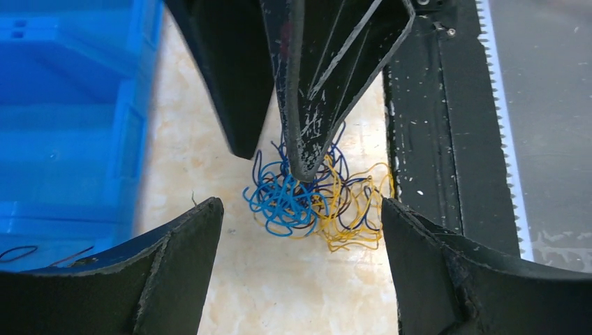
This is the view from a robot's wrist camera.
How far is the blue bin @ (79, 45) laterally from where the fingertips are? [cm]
left by 19.1 cm
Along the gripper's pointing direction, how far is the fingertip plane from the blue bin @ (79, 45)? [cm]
16.3 cm
